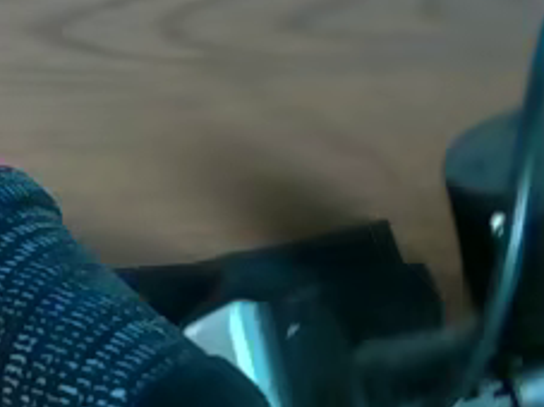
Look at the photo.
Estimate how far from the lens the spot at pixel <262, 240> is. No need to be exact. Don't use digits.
five hundred twenty-four millimetres
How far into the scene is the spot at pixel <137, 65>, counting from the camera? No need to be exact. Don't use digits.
five hundred seventy-five millimetres
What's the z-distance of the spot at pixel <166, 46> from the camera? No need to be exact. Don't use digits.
five hundred ninety-four millimetres
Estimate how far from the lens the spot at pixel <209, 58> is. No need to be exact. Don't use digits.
six hundred one millimetres
